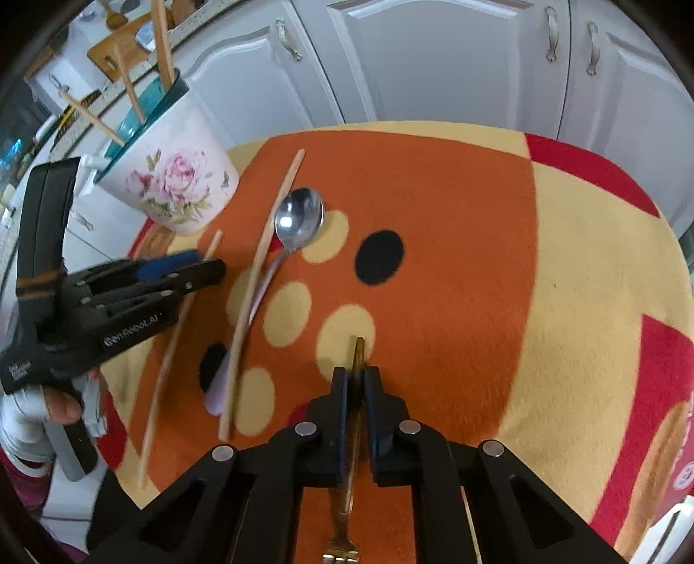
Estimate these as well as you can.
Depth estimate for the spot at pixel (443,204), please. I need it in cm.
15.0 centimeters

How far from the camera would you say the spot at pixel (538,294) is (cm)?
11.4 centimeters

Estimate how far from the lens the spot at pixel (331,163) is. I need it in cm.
19.5 centimeters

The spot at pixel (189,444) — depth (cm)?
14.1 centimeters

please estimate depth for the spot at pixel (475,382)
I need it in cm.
11.0 centimeters

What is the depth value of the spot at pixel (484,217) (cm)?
13.8 centimeters

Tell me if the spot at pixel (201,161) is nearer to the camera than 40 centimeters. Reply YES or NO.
YES

